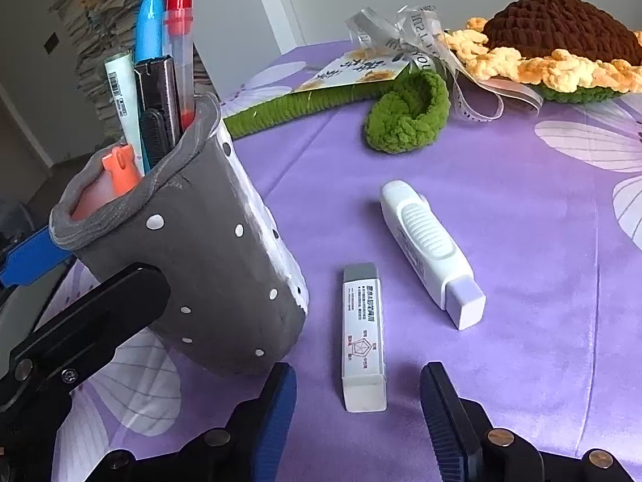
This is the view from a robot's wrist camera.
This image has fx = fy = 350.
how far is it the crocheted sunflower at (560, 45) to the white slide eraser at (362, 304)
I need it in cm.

20.9 centimeters

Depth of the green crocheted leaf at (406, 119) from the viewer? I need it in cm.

18.4 centimeters

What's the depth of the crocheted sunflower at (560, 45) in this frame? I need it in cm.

16.0 centimeters

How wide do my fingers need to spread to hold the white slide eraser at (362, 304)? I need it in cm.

1.6 centimeters

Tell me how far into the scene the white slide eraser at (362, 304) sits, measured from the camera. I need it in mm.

142 millimeters

